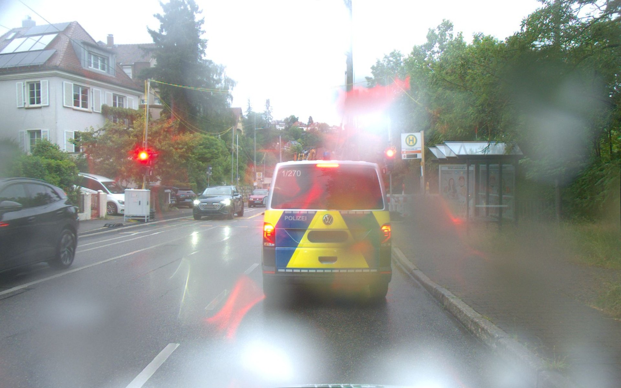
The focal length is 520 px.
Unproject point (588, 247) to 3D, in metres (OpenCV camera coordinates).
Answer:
(5.82, 1.14, 11.15)

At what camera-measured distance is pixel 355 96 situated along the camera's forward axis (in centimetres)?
5796

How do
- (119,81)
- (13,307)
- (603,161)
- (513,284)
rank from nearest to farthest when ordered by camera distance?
(13,307), (513,284), (603,161), (119,81)

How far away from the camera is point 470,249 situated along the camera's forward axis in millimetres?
12776

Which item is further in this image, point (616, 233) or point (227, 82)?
point (227, 82)

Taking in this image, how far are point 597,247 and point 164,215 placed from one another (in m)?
22.8

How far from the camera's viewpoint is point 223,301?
739 centimetres

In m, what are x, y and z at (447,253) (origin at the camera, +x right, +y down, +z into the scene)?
(3.01, 1.37, 11.90)

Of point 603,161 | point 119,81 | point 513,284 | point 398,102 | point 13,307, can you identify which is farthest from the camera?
point 119,81

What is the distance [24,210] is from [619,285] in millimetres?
8403

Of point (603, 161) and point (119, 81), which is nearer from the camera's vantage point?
point (603, 161)

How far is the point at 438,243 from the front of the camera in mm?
14050

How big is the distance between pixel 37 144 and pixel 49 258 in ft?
94.8

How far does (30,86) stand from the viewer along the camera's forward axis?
34.3 m

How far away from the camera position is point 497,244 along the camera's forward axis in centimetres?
1237

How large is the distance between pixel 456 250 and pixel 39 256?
886 cm

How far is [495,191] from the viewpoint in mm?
18969

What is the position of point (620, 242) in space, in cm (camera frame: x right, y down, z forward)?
(666, 108, 1140)

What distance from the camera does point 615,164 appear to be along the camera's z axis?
1571 cm

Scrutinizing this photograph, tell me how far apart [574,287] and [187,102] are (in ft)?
138

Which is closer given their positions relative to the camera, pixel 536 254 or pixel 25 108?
pixel 536 254

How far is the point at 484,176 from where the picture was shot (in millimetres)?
18959

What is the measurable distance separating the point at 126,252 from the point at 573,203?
1628 cm
